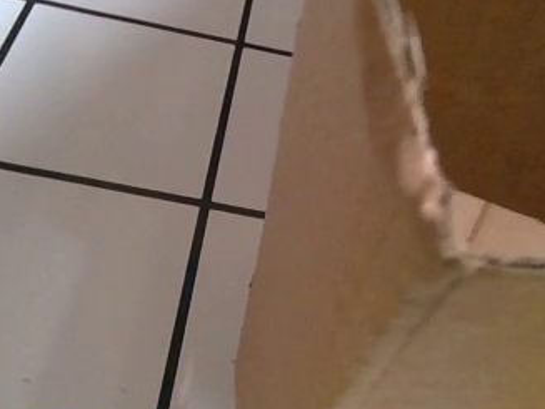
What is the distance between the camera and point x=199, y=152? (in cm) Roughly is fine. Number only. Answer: 28
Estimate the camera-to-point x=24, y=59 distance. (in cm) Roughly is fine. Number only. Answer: 29
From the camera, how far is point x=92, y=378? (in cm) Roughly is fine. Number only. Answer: 21
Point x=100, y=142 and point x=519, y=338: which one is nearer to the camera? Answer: point x=519, y=338
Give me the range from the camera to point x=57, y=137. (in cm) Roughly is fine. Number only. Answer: 27
